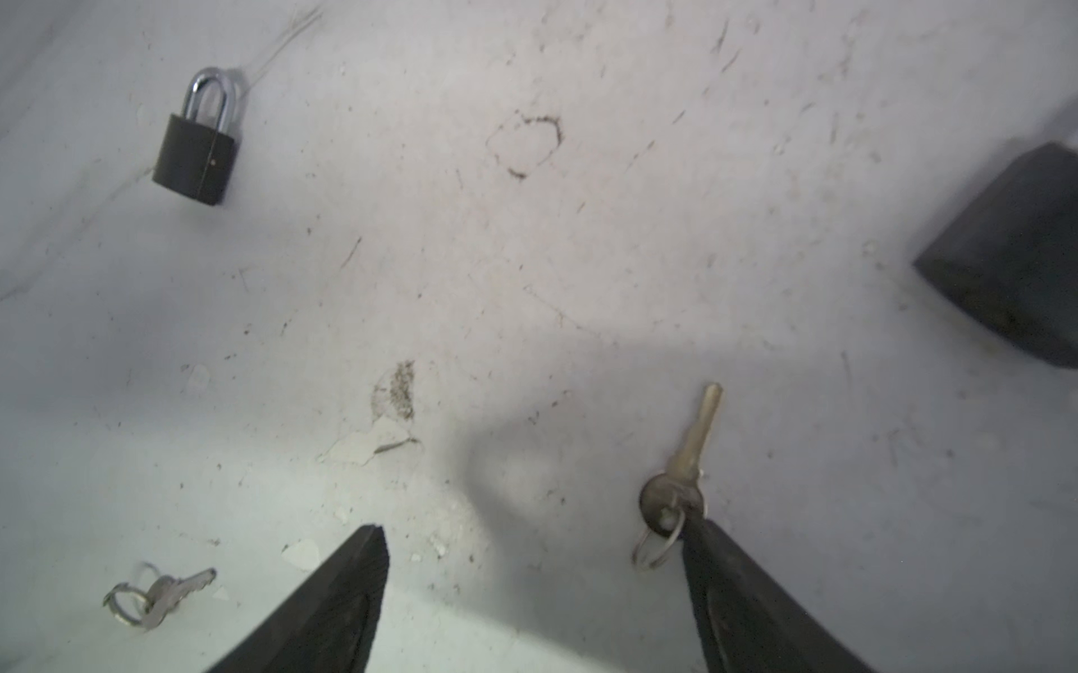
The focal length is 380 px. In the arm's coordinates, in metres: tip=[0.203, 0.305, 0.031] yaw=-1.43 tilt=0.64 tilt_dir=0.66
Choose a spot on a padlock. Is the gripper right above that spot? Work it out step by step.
Padlock: at (196, 157)
Going straight down, the gripper lands at: (548, 515)
Gap right in the image ≈ -0.141 m
Gap up in the image ≈ 0.118 m
Image right, in the arm's axes = (cos(yaw), sin(yaw)) = (cos(-1.43), sin(-1.43)) = (0.140, -0.990)
Image up, in the arm's axes = (-sin(yaw), cos(yaw)) = (0.990, 0.140)
Move = gap right × image right + gap up × image up = -0.141 × (0.140, -0.990) + 0.118 × (0.990, 0.140) = (0.097, 0.156) m
Target = tip + move = (0.203, 0.305) + (0.097, 0.156) = (0.300, 0.461) m
Length of the move = √(0.097² + 0.156²) = 0.184 m
Lined up (within 0.02 m)? 0.184 ≥ 0.02, so no
